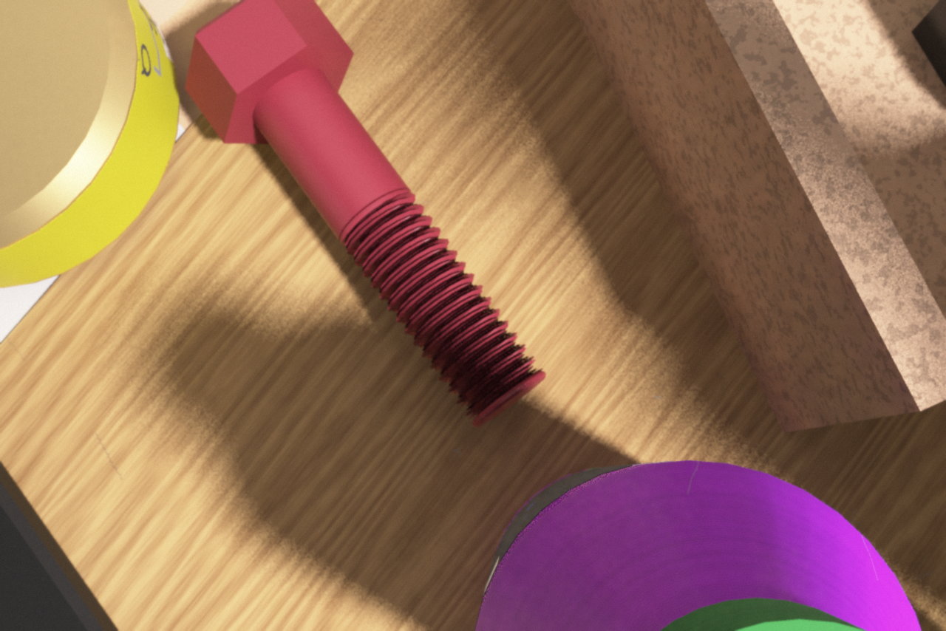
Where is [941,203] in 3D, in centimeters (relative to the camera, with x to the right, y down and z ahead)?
(10.7, -2.6, 22.2)

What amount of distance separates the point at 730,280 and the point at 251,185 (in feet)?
0.374

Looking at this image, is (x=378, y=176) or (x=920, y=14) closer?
(x=378, y=176)

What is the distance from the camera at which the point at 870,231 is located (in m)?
0.149

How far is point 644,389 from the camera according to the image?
221 mm

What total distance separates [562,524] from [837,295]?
6.9 cm

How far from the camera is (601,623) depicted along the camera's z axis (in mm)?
96

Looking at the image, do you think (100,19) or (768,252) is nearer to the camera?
(768,252)

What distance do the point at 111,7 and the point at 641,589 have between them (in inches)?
6.73

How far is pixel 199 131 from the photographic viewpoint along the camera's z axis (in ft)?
0.774

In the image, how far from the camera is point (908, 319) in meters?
0.146

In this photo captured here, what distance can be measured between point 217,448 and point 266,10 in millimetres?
98

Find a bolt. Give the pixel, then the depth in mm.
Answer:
[354, 188], 205 mm

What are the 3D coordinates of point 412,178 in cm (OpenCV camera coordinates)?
(-1.5, -3.3, 23.2)

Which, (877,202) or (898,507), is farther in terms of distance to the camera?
(898,507)

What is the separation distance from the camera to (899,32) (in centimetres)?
22.9

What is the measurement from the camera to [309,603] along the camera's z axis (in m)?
0.216

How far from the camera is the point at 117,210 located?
0.219m
